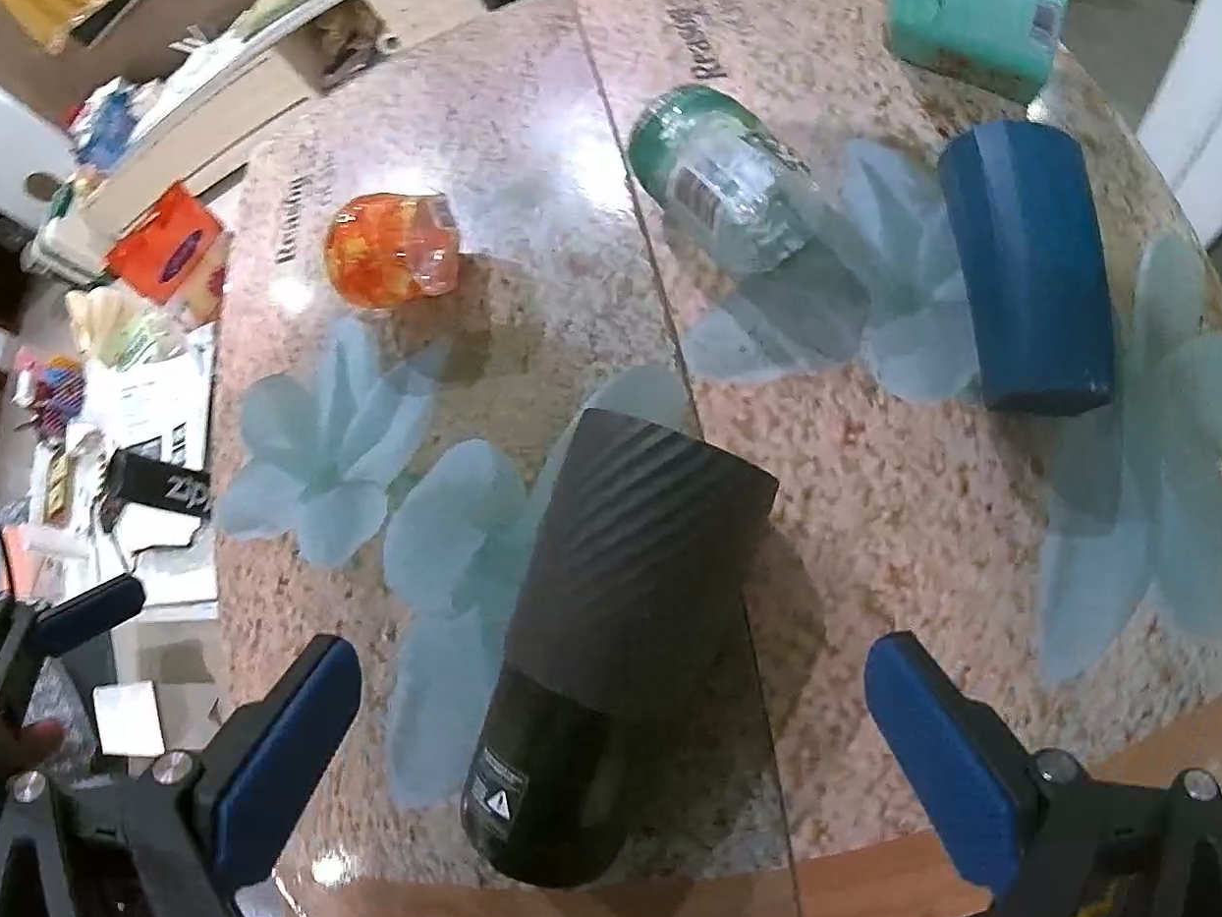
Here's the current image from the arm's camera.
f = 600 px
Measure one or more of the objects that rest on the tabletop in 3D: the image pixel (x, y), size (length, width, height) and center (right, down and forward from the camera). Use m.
1. blue cup: [1018, 195], [0.113, 0.064, 0.070], [0.169, -0.074, 0.197] m
2. green glass jar: [716, 174], [0.077, 0.056, 0.062], [0.049, -0.117, 0.247] m

